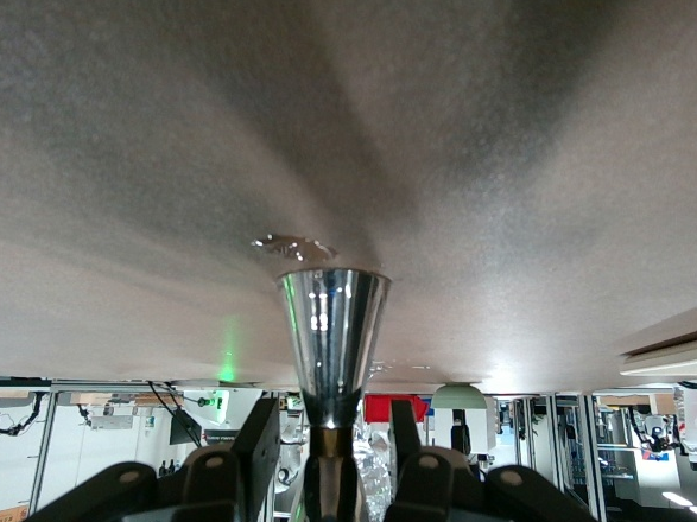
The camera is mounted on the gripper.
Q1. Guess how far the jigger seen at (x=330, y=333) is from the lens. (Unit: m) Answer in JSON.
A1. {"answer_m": 0.150}

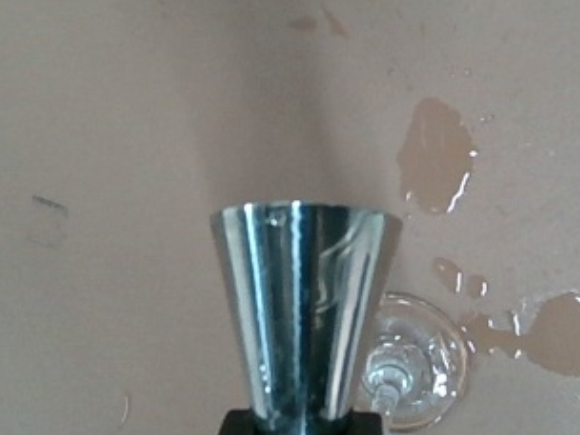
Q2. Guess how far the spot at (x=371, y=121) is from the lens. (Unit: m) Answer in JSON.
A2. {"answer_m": 0.327}

